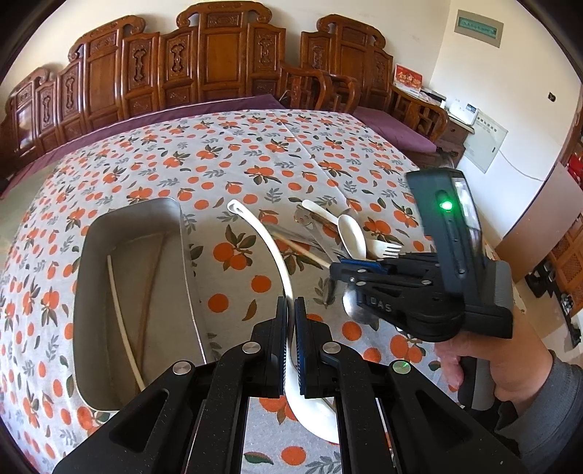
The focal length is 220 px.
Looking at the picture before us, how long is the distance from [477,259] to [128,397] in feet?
0.95

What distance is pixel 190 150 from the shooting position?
15.35 inches

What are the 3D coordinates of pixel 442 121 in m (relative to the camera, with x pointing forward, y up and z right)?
(0.919, 0.727, 0.875)

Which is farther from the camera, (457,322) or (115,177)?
(115,177)

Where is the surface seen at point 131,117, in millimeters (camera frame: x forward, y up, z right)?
(843, 718, -883)

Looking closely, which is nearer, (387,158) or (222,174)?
(222,174)

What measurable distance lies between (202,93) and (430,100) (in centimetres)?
160.7

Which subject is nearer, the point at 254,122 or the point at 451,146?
the point at 254,122

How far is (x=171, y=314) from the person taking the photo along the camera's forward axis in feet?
0.63

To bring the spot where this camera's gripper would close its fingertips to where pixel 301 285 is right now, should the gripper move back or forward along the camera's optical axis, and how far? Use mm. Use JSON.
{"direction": "forward", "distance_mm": 107}

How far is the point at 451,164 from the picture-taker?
1.35 m

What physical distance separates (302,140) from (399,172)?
0.23m

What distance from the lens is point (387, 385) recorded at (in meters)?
0.06

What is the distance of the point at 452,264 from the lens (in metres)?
0.11

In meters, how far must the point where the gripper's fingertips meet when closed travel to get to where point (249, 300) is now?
0.10

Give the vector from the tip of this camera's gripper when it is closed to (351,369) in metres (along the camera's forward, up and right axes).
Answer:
(-0.064, -0.007, 0.021)

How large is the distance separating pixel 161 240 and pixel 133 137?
42.3 centimetres

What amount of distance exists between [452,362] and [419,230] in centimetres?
24.2

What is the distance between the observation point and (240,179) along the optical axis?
0.34 m

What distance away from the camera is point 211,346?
0.18m

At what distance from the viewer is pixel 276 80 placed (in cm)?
101.4

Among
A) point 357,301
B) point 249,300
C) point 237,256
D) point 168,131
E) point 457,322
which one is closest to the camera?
point 457,322

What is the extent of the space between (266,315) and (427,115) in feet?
4.79

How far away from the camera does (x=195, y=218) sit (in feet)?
0.91

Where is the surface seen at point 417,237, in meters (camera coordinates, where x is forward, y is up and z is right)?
(0.315, 0.017, 0.199)

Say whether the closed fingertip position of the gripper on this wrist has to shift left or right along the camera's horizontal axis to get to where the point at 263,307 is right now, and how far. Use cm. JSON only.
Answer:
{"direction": "left", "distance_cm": 2.7}

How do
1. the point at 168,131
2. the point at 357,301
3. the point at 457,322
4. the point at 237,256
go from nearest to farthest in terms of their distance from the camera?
the point at 457,322 < the point at 357,301 < the point at 237,256 < the point at 168,131
